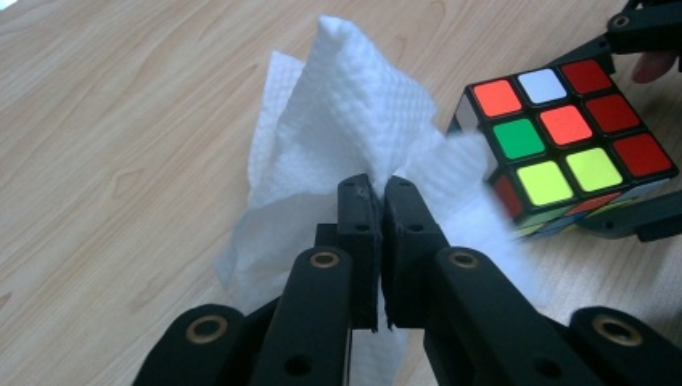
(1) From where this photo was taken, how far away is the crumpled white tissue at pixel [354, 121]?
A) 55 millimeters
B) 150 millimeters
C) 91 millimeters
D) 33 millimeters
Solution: C) 91 millimeters
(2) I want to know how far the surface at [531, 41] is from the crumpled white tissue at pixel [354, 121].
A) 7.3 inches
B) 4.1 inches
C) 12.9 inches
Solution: A) 7.3 inches
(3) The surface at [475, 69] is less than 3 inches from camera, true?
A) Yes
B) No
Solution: B) No
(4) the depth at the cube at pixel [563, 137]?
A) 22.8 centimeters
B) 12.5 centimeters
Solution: B) 12.5 centimeters
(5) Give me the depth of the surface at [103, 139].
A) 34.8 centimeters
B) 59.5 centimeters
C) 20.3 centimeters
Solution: C) 20.3 centimeters
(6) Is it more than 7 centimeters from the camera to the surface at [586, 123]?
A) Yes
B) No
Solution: A) Yes
